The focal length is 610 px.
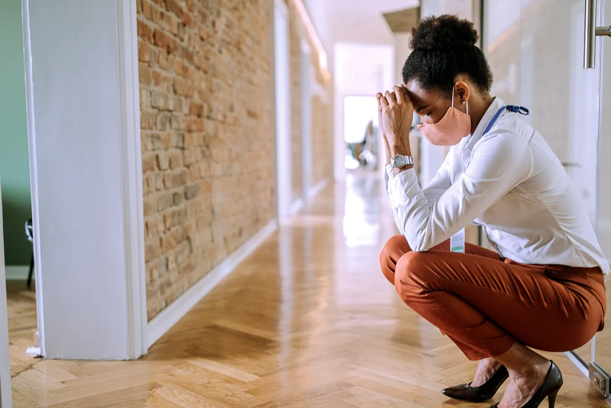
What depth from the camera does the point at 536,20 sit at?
301cm

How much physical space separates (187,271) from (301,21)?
667cm

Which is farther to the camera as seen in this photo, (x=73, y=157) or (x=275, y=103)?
(x=275, y=103)

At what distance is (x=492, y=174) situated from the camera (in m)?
1.59

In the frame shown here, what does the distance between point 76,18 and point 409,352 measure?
179cm

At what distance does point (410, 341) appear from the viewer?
258 cm

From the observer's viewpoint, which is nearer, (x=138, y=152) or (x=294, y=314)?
(x=138, y=152)

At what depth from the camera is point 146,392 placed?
2060 mm

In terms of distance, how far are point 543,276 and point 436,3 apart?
404 centimetres

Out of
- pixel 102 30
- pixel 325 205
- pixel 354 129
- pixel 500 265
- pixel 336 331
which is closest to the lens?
pixel 500 265

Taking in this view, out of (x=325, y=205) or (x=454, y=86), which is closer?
(x=454, y=86)

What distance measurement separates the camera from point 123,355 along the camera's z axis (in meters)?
2.38

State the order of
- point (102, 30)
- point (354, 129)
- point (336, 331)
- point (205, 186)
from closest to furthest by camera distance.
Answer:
point (102, 30)
point (336, 331)
point (205, 186)
point (354, 129)

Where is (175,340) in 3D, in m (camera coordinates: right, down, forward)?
(-0.56, 0.59, 2.64)

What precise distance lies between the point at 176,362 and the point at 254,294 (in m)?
1.12

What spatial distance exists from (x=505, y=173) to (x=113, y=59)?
146cm

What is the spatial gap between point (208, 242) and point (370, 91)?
18157 millimetres

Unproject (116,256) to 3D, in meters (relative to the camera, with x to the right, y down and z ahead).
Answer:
(-0.72, 0.20, 2.33)

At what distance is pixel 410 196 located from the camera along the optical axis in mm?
1710

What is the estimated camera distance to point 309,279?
3.83m

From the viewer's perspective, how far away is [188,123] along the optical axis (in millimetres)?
3196

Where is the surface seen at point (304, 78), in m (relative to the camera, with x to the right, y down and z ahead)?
(-0.02, -1.90, 9.34)

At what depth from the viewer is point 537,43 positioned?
3047 millimetres
